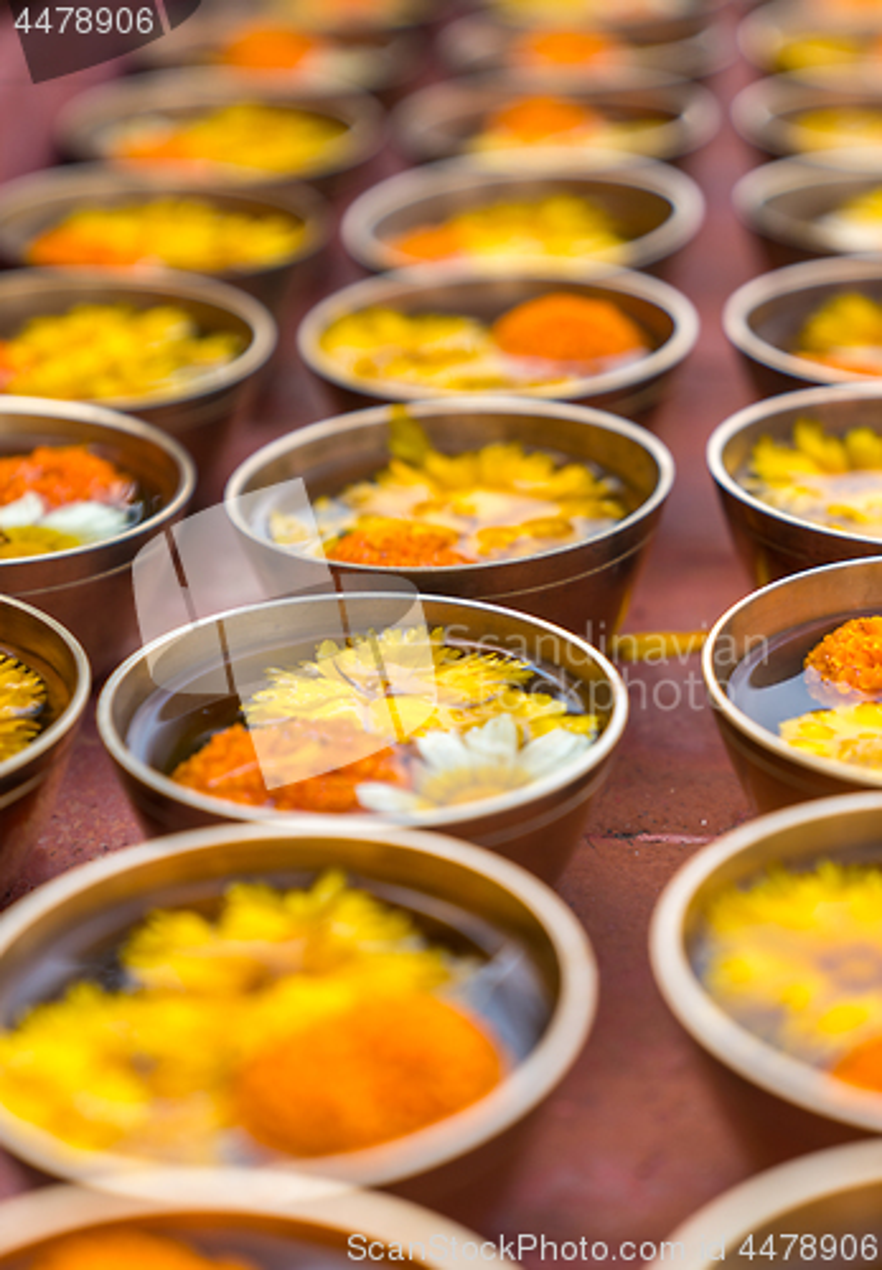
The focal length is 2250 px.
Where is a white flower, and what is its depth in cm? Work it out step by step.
Position in the image: (474, 768)
Endpoints: (359, 801), (588, 737)
Size in the image = √((588 - 359)² + (801 - 737)²) = 238 px
Real size ≈ 5.8 cm
Depth = focal length · real size / size in the image = 2250 · 5.8 / 238 = 54.8 cm
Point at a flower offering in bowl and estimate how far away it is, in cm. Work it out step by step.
Position in the image: (369, 722)
Endpoints: (100, 712), (618, 732)
Size in the image = √((618 - 100)² + (732 - 712)²) = 518 px
Real size ≈ 13.1 cm
Depth = focal length · real size / size in the image = 2250 · 13.1 / 518 = 56.9 cm
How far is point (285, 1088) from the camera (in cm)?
46.2
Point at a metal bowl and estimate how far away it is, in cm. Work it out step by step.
Position in the image: (298, 628)
Endpoints: (105, 694), (618, 735)
Size in the image = √((618 - 105)² + (735 - 694)²) = 515 px
Real size ≈ 13.0 cm
Depth = focal length · real size / size in the image = 2250 · 13.0 / 515 = 56.8 cm
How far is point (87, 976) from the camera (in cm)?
49.7
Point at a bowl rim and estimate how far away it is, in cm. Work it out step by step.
Position in the image: (364, 821)
Endpoints: (105, 730), (624, 730)
Size in the image = 624 - 105 = 519 px
Real size ≈ 12.1 cm
Depth = focal length · real size / size in the image = 2250 · 12.1 / 519 = 52.5 cm
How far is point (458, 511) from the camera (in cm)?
68.4
